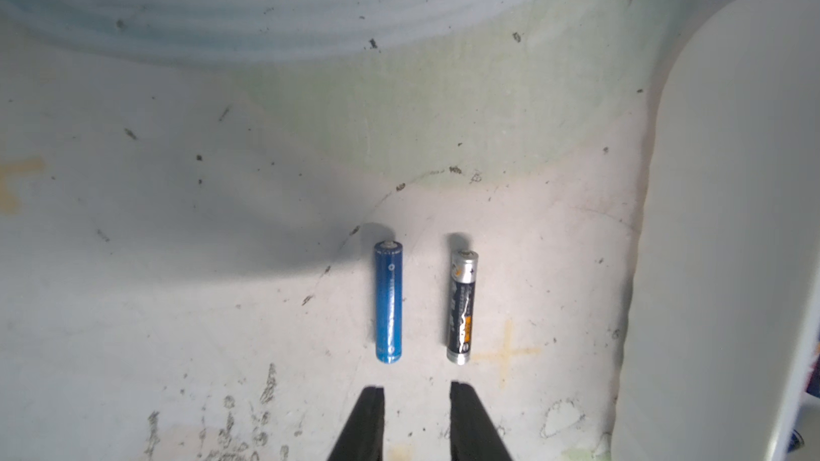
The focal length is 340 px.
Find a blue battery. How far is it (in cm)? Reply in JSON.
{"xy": [388, 250], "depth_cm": 12.0}
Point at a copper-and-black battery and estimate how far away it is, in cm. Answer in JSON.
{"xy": [466, 257], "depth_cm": 12.6}
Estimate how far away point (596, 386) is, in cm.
16.1
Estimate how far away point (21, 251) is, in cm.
10.7
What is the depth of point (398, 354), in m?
0.130
